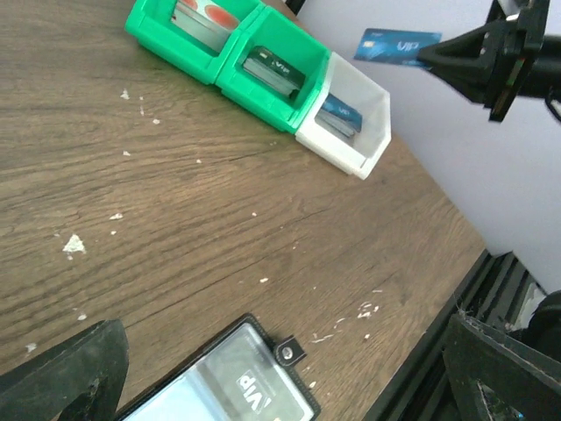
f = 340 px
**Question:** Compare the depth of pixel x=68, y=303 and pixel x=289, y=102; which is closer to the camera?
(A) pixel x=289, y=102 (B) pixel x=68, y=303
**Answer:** B

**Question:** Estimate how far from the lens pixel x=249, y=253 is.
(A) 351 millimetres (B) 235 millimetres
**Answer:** A

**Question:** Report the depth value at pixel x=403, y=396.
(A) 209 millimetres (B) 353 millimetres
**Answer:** B

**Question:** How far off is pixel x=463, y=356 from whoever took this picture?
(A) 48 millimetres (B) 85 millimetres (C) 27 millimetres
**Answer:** B

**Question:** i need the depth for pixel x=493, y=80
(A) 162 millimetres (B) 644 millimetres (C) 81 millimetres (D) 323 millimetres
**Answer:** D

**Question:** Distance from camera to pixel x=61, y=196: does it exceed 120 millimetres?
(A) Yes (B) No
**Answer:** A

